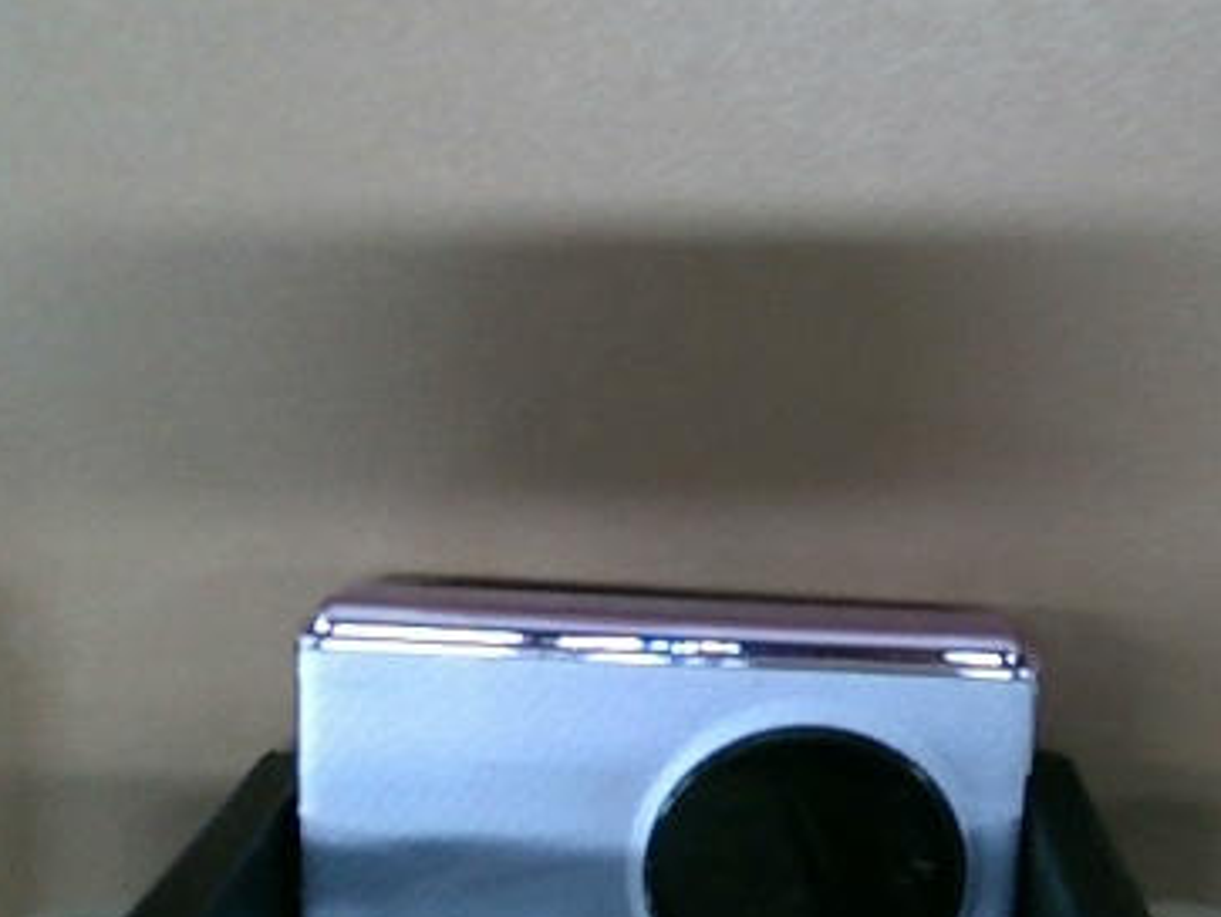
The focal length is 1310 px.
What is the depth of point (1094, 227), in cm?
13.7
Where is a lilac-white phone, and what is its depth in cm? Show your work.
Pixel: (662, 834)
Opposite edges: (305, 839), (1016, 839)
Size in the image = 1016 - 305 = 711 px
Actual size: about 7.2 cm
Distance = focal length * actual size / size in the image = 1310 * 7.2 / 711 = 13.3 cm
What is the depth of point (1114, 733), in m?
0.144
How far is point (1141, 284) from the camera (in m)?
0.137
